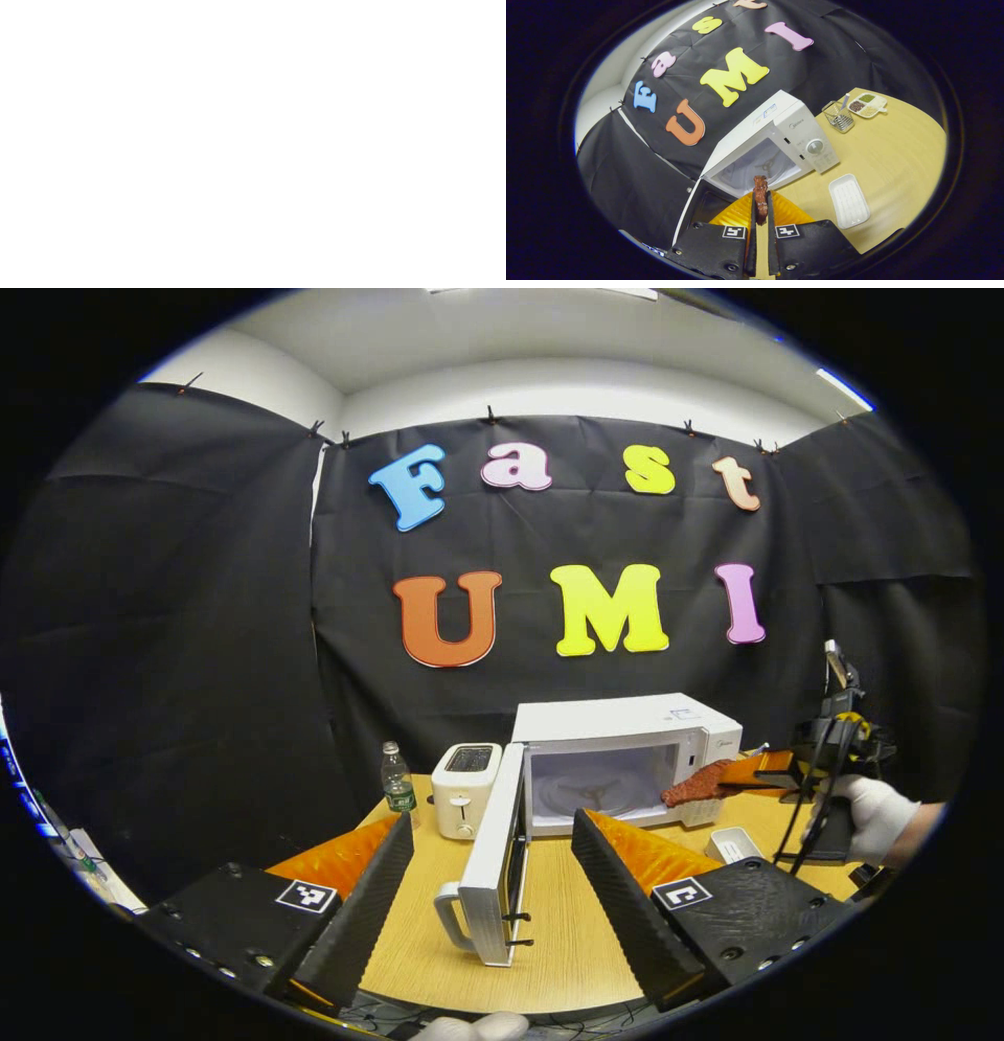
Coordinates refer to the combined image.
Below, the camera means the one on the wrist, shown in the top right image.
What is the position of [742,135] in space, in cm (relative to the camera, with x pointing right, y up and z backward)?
(-5.0, 2.9, -38.4)

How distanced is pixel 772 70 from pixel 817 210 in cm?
75.9

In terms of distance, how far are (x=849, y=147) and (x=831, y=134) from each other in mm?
130

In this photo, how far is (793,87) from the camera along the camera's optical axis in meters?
0.620

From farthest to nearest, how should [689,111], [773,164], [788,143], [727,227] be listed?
[689,111] > [773,164] > [788,143] > [727,227]

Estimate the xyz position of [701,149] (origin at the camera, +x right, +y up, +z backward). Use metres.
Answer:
(-0.422, -0.046, -0.868)

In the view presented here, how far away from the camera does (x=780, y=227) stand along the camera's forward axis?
66 mm

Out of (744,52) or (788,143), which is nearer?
(788,143)

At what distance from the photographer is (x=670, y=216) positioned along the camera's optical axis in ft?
2.104

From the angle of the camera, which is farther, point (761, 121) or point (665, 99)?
point (665, 99)

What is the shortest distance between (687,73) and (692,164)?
792 millimetres

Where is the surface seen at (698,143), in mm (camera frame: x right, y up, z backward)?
(-438, 0, -845)

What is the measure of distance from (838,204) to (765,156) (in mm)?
419

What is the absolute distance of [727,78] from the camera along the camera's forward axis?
2.088ft

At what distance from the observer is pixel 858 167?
266 millimetres

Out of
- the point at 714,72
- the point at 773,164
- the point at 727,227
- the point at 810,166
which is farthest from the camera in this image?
the point at 714,72

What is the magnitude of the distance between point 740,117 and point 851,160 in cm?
65.1

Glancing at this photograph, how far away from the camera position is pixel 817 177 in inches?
14.48

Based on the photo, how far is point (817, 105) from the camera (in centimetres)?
65.2

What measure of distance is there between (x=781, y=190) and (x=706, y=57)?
3.086 feet

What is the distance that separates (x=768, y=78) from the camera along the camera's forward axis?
2.018 feet

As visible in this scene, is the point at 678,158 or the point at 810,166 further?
the point at 678,158

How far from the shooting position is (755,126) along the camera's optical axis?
0.348m
